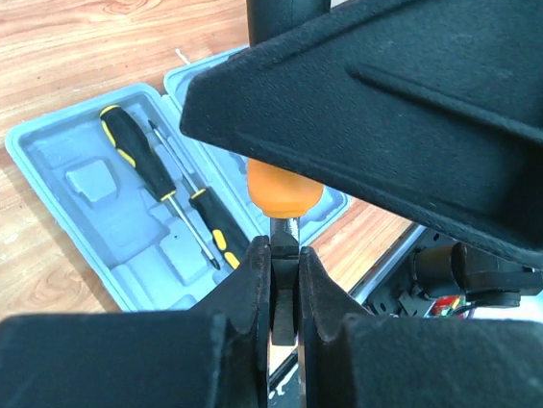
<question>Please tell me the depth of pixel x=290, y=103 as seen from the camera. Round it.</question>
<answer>Approx. 7 cm.</answer>
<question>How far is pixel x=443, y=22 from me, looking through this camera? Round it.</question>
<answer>Approx. 7 cm.</answer>
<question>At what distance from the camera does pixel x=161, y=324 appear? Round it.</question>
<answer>Approx. 3 cm.</answer>
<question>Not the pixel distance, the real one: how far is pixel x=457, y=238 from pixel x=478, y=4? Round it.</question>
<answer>Approx. 4 cm.</answer>
